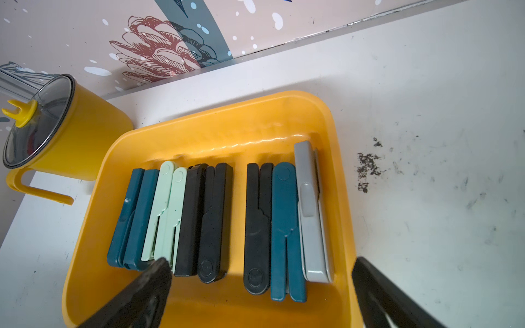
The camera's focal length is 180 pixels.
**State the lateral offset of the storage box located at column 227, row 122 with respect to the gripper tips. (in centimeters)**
Around 4.8 centimeters to the left.

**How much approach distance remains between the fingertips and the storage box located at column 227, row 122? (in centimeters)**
Approx. 18.9 centimeters.

